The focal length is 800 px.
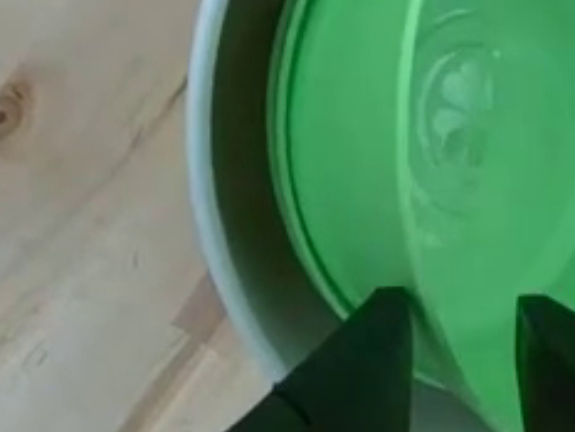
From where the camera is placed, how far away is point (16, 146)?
191 millimetres

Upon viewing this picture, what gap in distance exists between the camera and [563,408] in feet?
0.269

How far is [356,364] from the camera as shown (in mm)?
82

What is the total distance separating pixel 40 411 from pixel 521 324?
0.147 meters

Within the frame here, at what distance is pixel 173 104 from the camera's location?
0.642 feet

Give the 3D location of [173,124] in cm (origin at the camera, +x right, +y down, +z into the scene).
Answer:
(-2.7, -2.2, 19.7)

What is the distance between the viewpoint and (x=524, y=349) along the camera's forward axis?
0.096 m

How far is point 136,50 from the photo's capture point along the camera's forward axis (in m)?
0.191

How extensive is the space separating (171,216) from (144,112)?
26mm

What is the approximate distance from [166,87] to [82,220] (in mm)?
38

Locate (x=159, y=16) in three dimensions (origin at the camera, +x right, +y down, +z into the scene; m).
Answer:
(-0.029, -0.047, 0.190)

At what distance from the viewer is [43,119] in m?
0.191

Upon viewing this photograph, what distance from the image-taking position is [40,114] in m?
0.190

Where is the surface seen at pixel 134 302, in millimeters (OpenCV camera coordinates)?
(-37, 21, 207)

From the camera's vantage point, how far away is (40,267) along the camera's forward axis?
0.655 ft

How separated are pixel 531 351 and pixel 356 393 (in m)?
0.028
